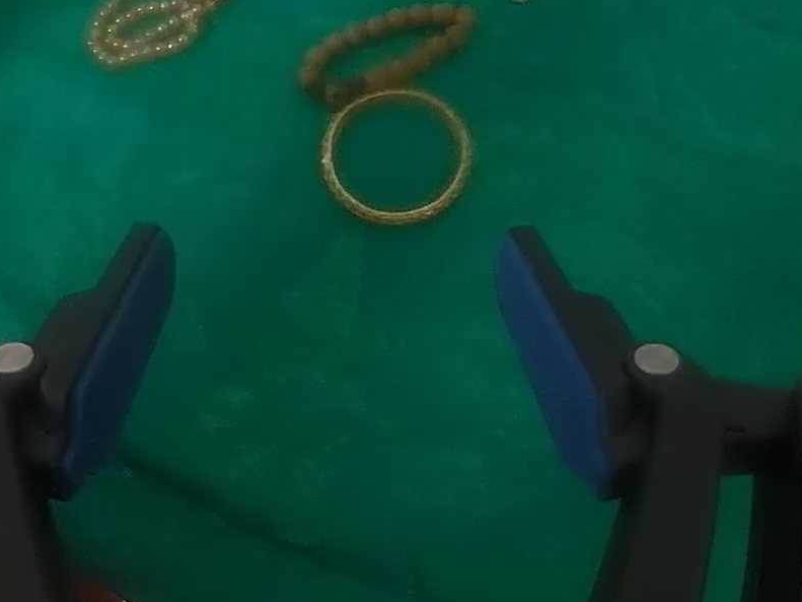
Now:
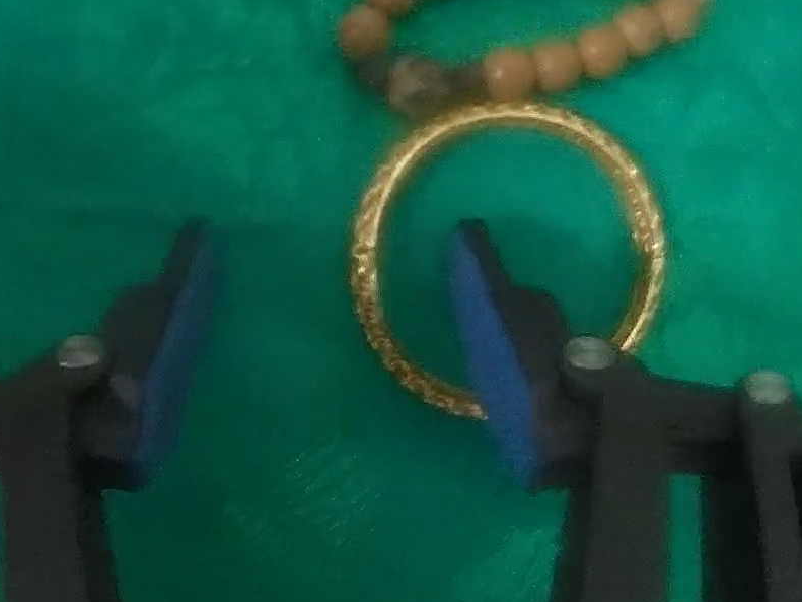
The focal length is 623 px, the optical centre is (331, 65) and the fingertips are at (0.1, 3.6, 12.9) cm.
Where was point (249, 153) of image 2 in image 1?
[269, 138]
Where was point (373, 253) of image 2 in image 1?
[330, 165]
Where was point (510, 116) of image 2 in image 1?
[381, 95]
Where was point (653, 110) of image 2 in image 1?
[455, 79]
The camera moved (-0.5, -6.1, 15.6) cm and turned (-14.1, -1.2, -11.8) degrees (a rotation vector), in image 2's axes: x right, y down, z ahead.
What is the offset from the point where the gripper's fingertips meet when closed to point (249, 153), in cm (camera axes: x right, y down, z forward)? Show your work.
Same point in image 1: (269, 138)
Lens distortion: small
Without the rotation = (269, 138) rotated by (14.1, 1.2, 11.8) degrees = (284, -28)
Parallax in y = -28 - 153 = -181 px
Pixels from centre = -28 - 65 = -93 px
Depth = (focal length × move down - pixels from centre × move ahead) / parallax = (623 × (-6.1) - (-93) × 15.6) / (-181) = (-3800.3 - (-1450.8)) / (-181) = -2349.5 / (-181) = 13.0 cm
Right of the camera = (x - centre x) × depth / focal length = (249 - 331) × 13.0 / 623 = -1.7 cm
Down from the camera = (y - centre y) × depth / focal length = (153 - 65) × 13.0 / 623 = 1.8 cm
Offset = (right, down, depth) - fingertips = (-1.7, 1.8, 13.0) - (0.1, 3.6, 12.9) = (-1.8, -1.8, 0.1) cm
Is that point where the fingertips would close? maybe
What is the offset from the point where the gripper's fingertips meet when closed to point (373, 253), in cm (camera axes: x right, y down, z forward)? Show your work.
Same point in image 1: (330, 165)
Lens distortion: small
Without the rotation = (330, 165) rotated by (14.1, 1.2, 11.8) degrees = (338, 11)
Parallax in y = 11 - 253 = -242 px
Pixels from centre = 11 - 65 = -54 px
Depth = (focal length × move down - pixels from centre × move ahead) / parallax = (623 × (-6.1) - (-54) × 15.6) / (-242) = (-3800.3 - (-842.4)) / (-242) = -2957.9 / (-242) = 12.2 cm
Right of the camera = (x - centre x) × depth / focal length = (373 - 331) × 12.2 / 623 = 0.8 cm
Down from the camera = (y - centre y) × depth / focal length = (253 - 65) × 12.2 / 623 = 3.7 cm
Offset = (right, down, depth) - fingertips = (0.8, 3.7, 12.2) - (0.1, 3.6, 12.9) = (0.7, 0.1, -0.7) cm
Is that point where the fingertips would close? yes
